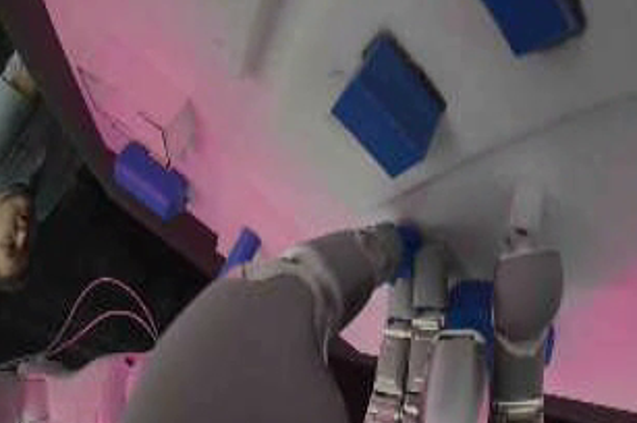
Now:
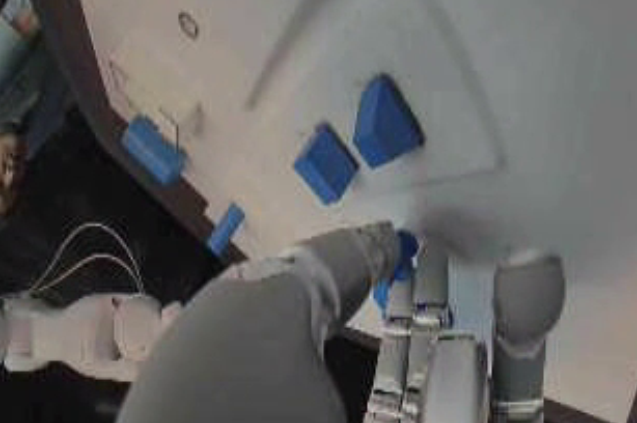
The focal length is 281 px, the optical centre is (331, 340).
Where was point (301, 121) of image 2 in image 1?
[339, 51]
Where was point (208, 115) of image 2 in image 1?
[201, 109]
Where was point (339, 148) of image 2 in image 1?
[412, 74]
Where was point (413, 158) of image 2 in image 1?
[553, 70]
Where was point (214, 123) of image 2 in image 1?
[210, 118]
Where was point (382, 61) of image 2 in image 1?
out of view
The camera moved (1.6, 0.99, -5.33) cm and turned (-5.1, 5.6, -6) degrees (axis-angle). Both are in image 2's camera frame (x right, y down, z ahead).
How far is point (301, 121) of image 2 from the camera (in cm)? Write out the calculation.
Match in image 1: (339, 51)
Lens distortion: too large to triangulate
Depth by eye ≈ 10.8 cm
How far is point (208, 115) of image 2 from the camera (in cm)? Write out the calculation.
Match in image 1: (201, 109)
Lens distortion: too large to triangulate
Depth by eye ≈ 15.1 cm
